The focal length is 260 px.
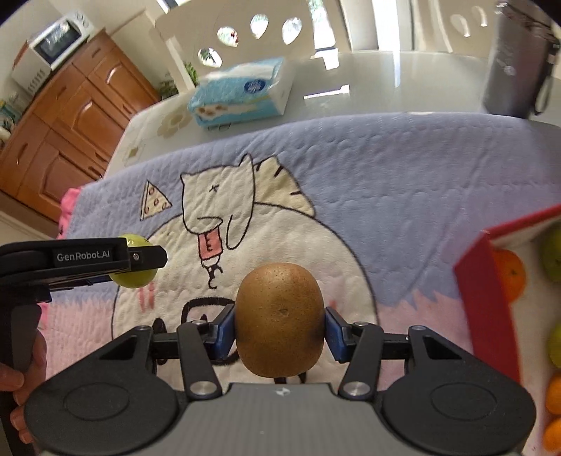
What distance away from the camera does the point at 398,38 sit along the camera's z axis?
26.75 inches

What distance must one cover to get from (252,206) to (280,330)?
157mm

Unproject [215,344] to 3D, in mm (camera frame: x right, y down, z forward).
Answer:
(-24, 35, 91)

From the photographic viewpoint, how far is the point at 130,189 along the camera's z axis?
31.0 centimetres

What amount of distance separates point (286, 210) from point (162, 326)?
0.16 m

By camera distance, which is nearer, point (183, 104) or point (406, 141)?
point (406, 141)

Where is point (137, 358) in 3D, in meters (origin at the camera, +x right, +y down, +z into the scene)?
(-0.043, 0.033, 0.065)

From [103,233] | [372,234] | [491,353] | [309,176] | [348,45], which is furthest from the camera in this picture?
[348,45]

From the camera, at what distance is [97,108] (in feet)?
3.23

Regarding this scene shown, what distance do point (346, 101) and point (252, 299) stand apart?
29.2 centimetres

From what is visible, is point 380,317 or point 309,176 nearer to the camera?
point 380,317

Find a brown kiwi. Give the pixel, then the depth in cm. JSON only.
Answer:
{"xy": [278, 319], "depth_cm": 10.8}

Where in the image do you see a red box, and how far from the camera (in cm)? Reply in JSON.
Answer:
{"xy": [480, 280], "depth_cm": 12.7}

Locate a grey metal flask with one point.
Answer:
(516, 64)

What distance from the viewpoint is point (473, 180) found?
0.18 metres

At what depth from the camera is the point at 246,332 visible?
0.11 meters

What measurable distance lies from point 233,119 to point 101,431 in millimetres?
365

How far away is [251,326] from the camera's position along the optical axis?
0.11 meters

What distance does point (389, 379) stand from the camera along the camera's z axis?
0.16 meters

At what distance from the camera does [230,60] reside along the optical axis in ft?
1.37
